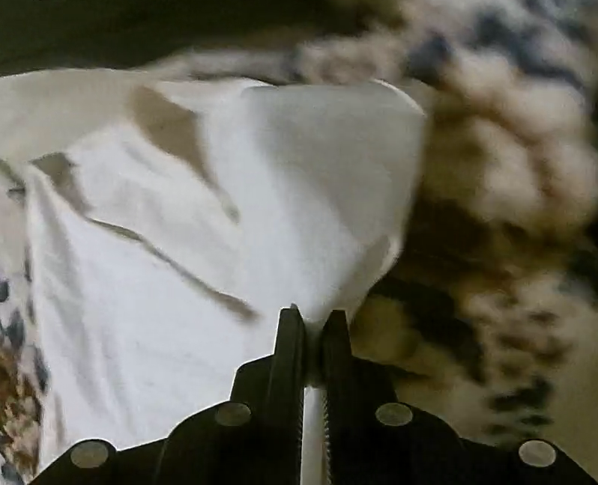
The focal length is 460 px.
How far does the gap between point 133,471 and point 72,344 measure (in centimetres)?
23.8

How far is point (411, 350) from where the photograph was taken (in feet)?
0.576

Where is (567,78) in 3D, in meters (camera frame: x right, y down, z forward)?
(0.098, -0.058, 0.142)

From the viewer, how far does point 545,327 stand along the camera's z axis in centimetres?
15.0

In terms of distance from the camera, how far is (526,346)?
0.154 metres

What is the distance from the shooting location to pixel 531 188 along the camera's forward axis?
150 millimetres

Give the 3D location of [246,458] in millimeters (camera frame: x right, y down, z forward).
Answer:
(-9, 36, 72)

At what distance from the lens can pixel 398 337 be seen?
0.177 m

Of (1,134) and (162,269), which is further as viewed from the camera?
(1,134)

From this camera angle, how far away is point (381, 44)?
175 mm

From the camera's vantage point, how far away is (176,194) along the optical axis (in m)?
0.214

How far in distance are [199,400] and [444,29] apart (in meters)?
0.204

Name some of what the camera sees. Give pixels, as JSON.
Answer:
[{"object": "black garment", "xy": [165, 10]}]

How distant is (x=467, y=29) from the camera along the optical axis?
15.8cm

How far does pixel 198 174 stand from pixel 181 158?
0.50 inches

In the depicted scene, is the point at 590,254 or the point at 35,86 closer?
the point at 590,254

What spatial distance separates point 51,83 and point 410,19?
10.18 inches
